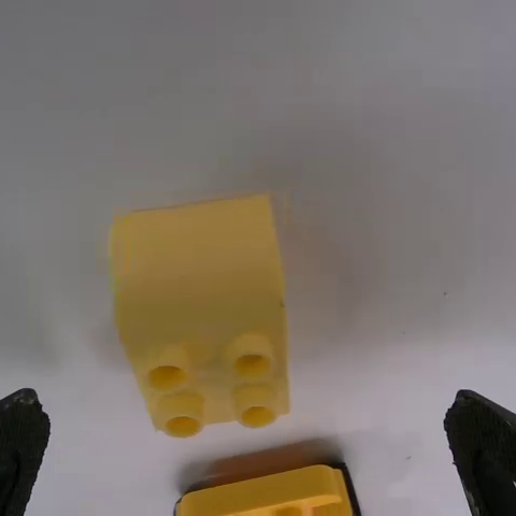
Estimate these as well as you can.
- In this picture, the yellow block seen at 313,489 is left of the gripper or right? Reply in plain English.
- The lateral correction needed for the yellow block seen at 313,489 is to the right.
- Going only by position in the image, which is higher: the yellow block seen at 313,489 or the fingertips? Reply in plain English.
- In the image, the fingertips appear higher than the yellow block seen at 313,489.
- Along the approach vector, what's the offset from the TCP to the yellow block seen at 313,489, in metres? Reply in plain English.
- For the fingertips to be even with the yellow block seen at 313,489, the arm must advance 0.012 metres.
